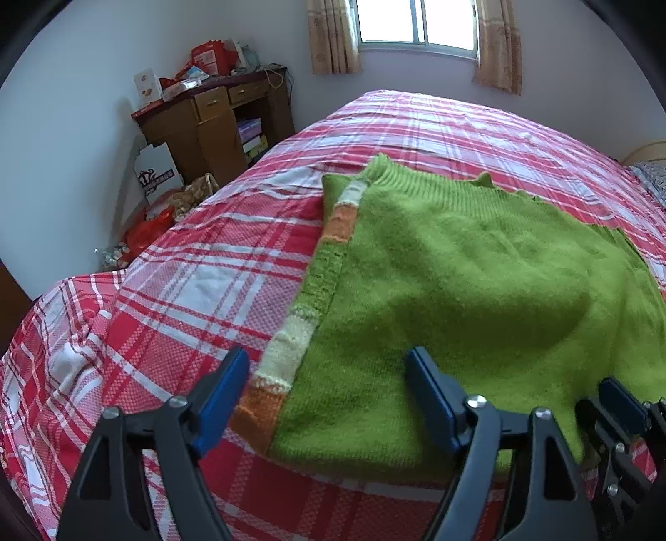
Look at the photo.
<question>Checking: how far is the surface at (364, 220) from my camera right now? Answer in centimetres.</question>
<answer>16.1 cm</answer>
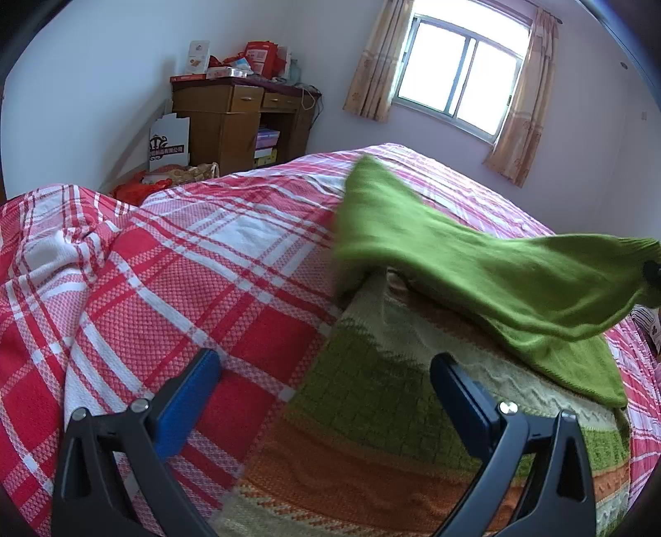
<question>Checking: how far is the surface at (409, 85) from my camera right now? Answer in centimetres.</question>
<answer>154.5 cm</answer>
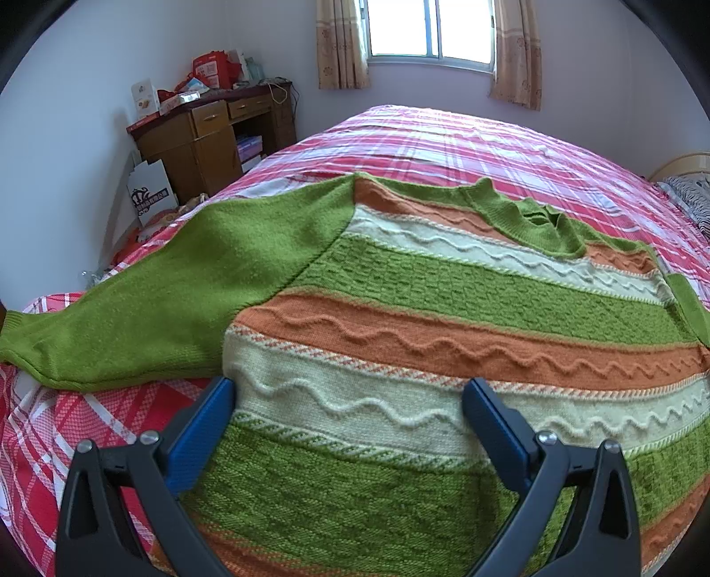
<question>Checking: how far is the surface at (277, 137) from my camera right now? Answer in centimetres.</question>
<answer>165.4 cm</answer>
